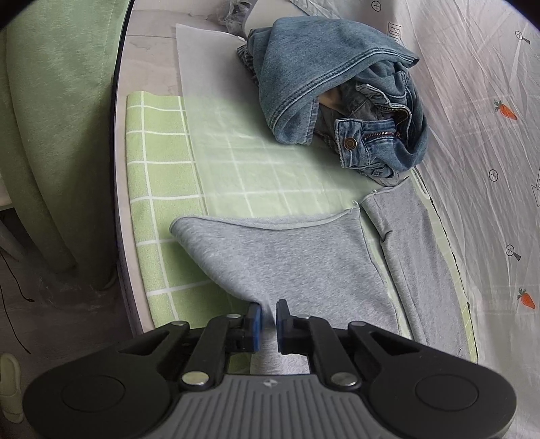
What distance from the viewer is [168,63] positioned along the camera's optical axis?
9.78 inches

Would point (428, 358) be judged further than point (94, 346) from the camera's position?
No

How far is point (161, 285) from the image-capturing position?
0.556ft

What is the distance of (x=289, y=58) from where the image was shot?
228 millimetres

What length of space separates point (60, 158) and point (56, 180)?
0.03 m

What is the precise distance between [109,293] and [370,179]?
0.82 m

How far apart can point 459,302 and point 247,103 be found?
60.5 cm

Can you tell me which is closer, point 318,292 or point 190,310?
point 190,310

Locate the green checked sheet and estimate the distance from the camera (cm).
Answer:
(158, 188), 19.2 cm

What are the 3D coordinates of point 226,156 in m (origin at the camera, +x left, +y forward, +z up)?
(0.043, 0.243, 0.092)

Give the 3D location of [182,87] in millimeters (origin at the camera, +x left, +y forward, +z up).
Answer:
(104, 245, 191)

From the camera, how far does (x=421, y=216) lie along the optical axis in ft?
1.46

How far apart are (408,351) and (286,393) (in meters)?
0.05

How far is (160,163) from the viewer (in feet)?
0.66

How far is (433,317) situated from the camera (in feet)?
1.20

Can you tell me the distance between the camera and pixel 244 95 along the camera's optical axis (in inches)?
11.58

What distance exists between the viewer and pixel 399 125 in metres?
0.30

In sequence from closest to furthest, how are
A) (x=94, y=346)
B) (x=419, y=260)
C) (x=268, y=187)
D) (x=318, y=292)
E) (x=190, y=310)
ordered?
(x=190, y=310) → (x=318, y=292) → (x=268, y=187) → (x=419, y=260) → (x=94, y=346)
